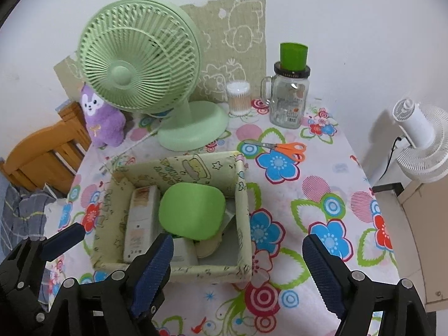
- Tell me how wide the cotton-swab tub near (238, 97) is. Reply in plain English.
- The width across the cotton-swab tub near (238, 97) works out to 2.1 inches.
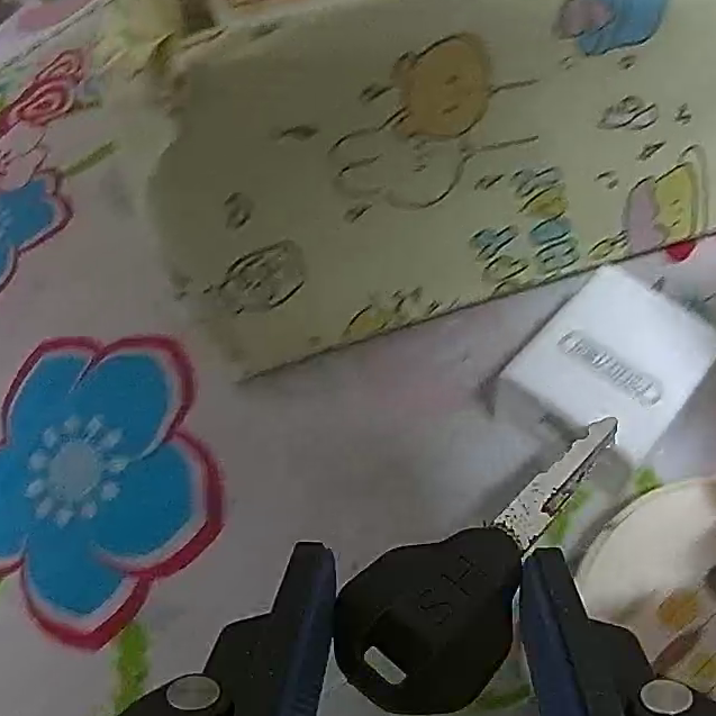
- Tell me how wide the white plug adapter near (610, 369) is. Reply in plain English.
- The width across the white plug adapter near (610, 369) works out to 1.5 inches.
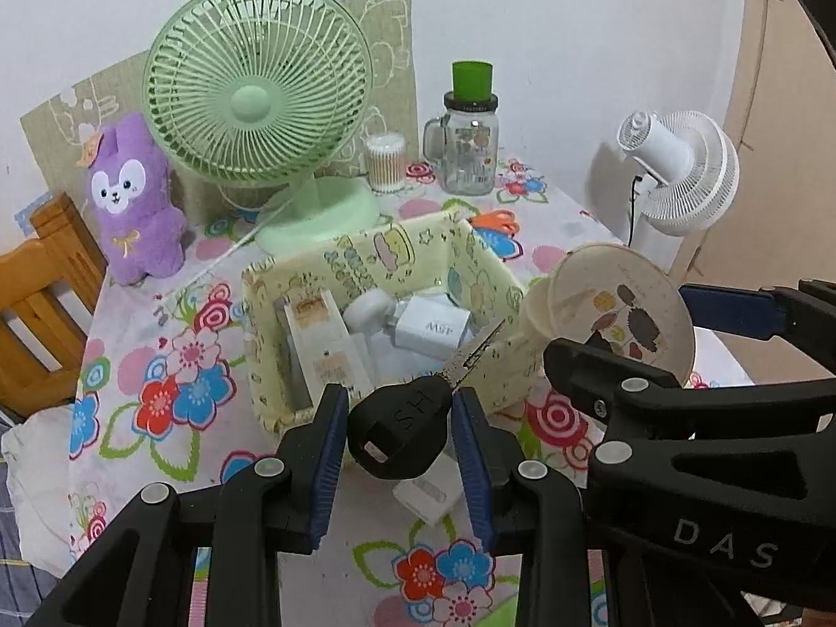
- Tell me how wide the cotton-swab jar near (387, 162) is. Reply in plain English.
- The width across the cotton-swab jar near (387, 162) works out to 2.3 inches.
